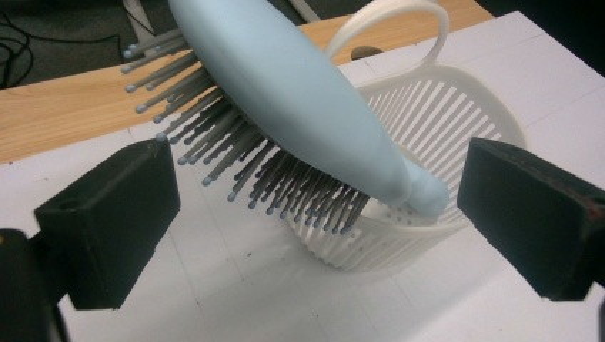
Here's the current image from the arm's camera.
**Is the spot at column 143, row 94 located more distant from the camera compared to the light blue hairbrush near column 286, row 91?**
Yes

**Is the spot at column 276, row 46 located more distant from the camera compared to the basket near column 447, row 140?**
No

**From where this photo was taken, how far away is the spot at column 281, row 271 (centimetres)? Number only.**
20.8

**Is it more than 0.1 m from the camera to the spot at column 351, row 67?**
Yes

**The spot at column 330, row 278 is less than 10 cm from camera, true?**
No

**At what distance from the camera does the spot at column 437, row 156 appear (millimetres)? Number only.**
234

